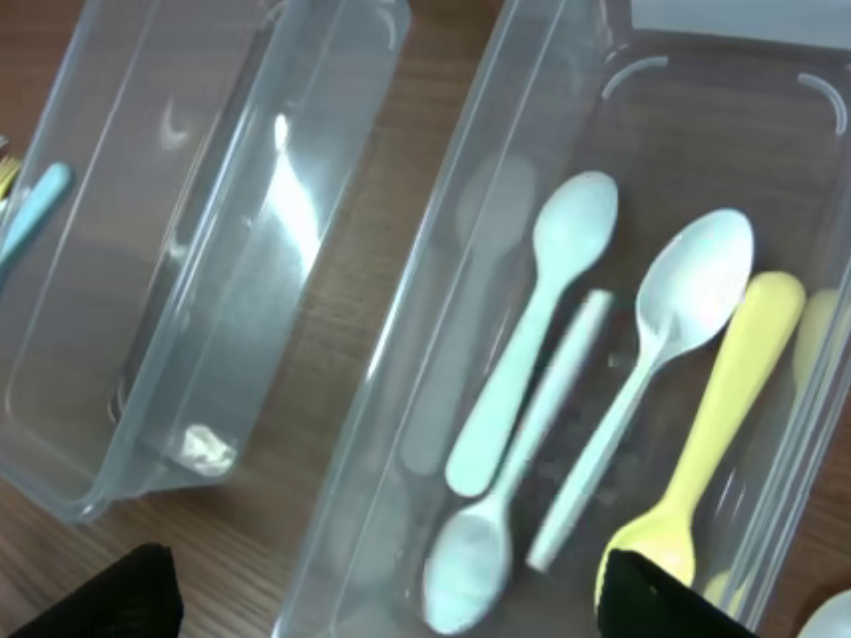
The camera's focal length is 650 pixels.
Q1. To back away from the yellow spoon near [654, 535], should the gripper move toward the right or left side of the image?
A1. left

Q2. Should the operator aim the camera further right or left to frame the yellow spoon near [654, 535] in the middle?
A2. right

